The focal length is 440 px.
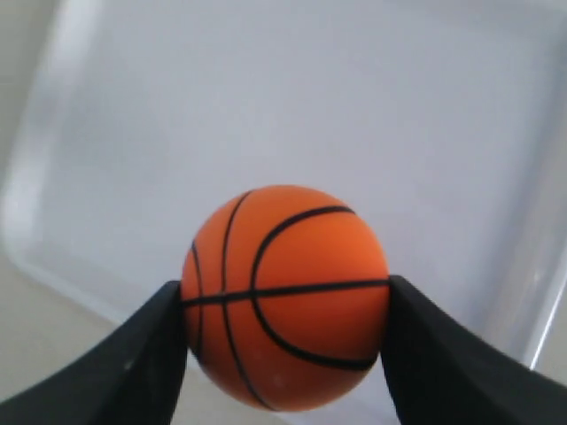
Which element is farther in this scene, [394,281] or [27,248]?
[27,248]

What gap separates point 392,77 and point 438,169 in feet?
0.152

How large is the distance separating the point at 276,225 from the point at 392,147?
11.1 cm

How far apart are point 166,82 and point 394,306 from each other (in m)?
0.172

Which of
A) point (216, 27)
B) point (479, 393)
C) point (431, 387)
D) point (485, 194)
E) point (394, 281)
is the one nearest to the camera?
point (479, 393)

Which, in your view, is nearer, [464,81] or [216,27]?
[464,81]

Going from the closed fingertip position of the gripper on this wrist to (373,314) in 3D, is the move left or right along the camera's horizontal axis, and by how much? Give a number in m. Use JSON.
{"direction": "right", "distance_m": 0.020}

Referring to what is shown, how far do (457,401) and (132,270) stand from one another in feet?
0.604

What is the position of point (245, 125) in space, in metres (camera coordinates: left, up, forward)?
(0.018, 0.034, 0.214)

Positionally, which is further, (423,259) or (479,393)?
(423,259)

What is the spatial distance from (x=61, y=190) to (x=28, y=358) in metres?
0.091

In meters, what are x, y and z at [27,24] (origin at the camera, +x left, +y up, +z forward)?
(0.146, 0.098, 0.253)

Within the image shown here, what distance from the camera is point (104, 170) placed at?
234 millimetres

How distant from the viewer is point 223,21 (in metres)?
0.221

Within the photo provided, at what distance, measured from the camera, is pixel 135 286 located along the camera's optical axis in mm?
223

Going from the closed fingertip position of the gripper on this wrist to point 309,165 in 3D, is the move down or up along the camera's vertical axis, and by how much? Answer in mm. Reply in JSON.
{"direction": "up", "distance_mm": 48}

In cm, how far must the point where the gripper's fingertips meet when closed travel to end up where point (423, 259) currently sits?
9.1

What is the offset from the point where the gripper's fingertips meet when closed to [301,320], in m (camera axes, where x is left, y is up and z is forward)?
(-0.003, 0.006, -0.025)

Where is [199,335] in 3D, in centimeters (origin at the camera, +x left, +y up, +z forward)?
(1.9, -3.3, 10.3)

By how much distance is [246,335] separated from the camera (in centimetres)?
9.6

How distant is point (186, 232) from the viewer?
8.61 inches

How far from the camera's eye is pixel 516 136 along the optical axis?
0.599ft

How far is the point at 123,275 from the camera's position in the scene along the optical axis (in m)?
0.226

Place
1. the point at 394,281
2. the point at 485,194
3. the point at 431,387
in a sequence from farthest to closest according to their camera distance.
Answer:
the point at 485,194 > the point at 394,281 > the point at 431,387

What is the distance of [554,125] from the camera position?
17.9 cm

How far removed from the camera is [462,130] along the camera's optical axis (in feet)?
0.618

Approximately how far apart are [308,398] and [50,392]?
0.181 feet
